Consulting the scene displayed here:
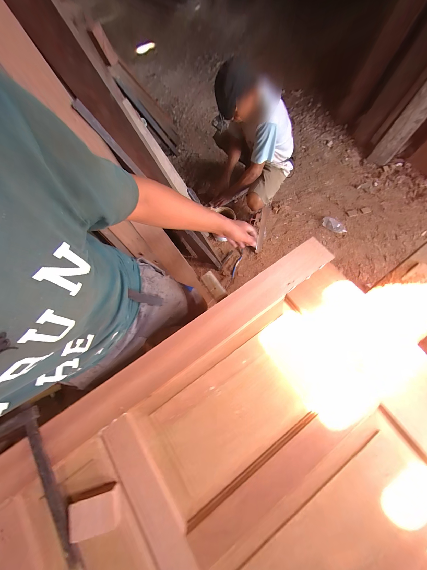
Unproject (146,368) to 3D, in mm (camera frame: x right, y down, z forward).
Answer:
(-180, 224, 534)

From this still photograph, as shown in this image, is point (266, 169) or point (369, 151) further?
point (369, 151)

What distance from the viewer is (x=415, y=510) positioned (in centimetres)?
43.3

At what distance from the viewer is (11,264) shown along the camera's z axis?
16.5cm

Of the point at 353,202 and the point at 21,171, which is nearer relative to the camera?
the point at 21,171

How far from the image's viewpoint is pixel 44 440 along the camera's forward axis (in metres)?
0.486

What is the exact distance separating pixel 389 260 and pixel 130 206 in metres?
1.742

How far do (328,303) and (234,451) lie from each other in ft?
1.501

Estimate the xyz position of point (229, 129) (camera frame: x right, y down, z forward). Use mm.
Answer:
(105, -992, 1272)

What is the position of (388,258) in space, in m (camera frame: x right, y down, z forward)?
(1.236, -0.188, 1.407)

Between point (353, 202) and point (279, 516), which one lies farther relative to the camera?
point (353, 202)

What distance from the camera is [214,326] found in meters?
0.565

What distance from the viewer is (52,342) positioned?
0.796 ft

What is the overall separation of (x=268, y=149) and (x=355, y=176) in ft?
3.531

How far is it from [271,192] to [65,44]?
1.108 meters

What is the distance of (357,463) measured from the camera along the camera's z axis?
1.543 feet

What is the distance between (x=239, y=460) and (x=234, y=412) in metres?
0.098

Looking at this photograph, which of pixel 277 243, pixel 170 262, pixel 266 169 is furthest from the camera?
pixel 277 243

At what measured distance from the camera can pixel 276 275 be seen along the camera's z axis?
23.68 inches

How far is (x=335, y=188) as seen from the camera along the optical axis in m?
1.642

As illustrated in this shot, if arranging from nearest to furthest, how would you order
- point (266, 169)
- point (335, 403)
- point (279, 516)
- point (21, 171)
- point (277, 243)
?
point (21, 171)
point (279, 516)
point (335, 403)
point (266, 169)
point (277, 243)

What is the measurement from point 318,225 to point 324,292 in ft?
3.738

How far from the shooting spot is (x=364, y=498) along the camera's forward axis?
1.469 ft
